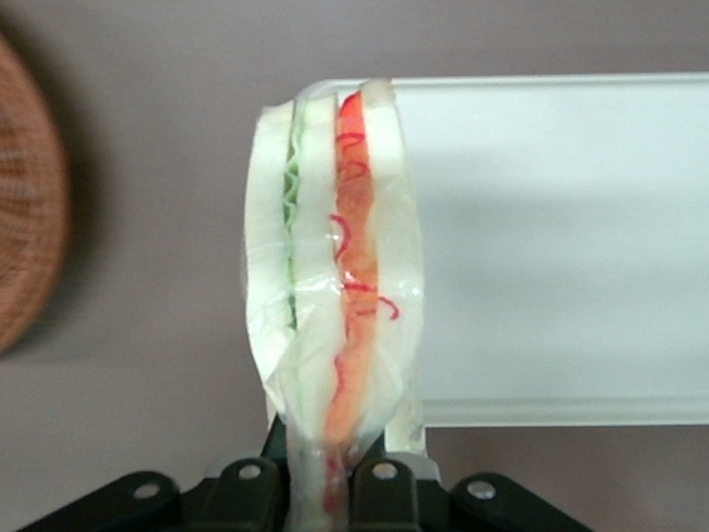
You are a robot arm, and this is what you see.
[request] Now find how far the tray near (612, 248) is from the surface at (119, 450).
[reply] 16.8 in
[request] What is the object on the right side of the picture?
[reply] It is a plain white tray with a raised rim.
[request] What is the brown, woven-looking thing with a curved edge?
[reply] Probably a wicker basket
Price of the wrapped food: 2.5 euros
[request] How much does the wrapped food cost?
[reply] 2.5 euros
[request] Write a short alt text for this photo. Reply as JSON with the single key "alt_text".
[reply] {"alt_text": "A black gripper at a wrapped sandwich with green and orange-red fillings, beside a white tray on a grey surface."}
